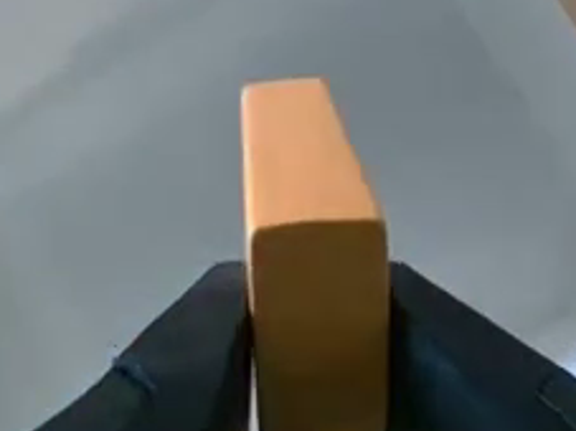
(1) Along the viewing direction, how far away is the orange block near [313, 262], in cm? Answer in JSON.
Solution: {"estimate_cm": 8.9}
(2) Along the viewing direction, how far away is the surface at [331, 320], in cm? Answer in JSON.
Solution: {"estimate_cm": 9.1}
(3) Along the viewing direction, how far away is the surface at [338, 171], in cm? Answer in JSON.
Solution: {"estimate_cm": 10.1}
